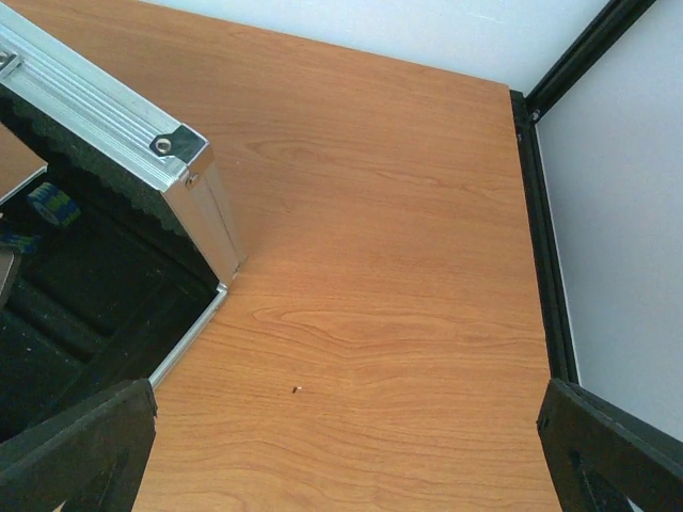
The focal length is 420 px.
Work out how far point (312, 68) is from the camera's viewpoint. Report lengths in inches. It's 21.3 in away.
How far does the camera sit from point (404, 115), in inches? Maybe 21.4 in.
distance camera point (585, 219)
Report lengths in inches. The depth is 21.1 in.
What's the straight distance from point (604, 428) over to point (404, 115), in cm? About 52.0 cm, straight-line.
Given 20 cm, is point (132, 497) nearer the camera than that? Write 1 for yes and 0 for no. 1
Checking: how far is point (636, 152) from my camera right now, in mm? 471 mm, roughly.
